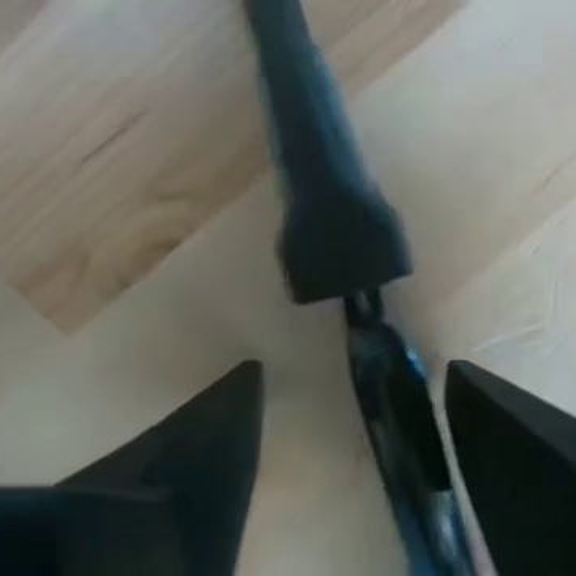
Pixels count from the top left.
1. The black-handled knife at (336,208) closer than 80 mm to the fingertips? Return JSON.
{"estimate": true}
